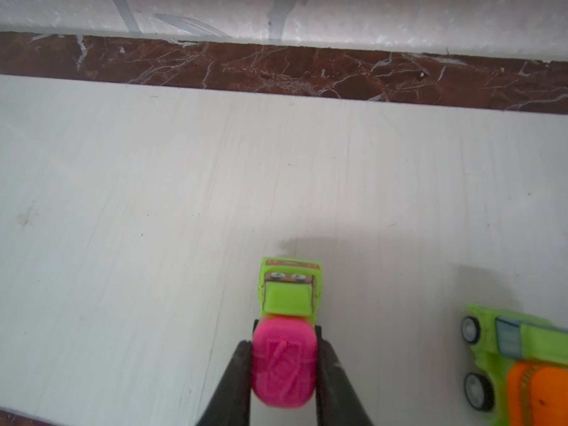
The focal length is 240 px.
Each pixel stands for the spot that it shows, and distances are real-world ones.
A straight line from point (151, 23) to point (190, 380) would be 40.4 cm long.
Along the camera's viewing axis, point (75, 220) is 14.8 cm out.
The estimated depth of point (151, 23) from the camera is 32.6 cm.
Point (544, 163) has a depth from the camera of 14.3 cm.
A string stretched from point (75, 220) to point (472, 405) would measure 22.7 cm.
